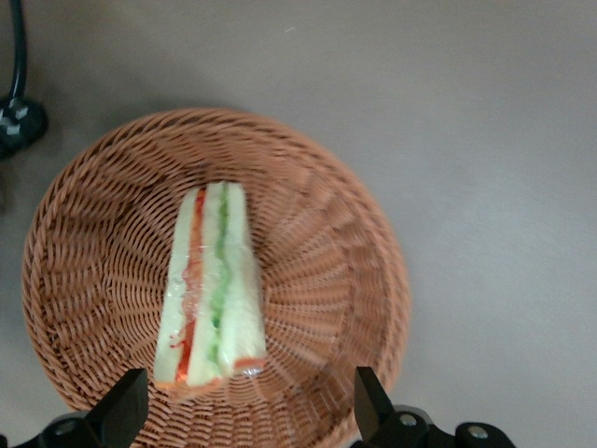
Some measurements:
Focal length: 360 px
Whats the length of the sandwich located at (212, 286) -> About 5.7 in
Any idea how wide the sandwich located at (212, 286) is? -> About 2.6 in
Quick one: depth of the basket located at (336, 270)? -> About 11.7 in
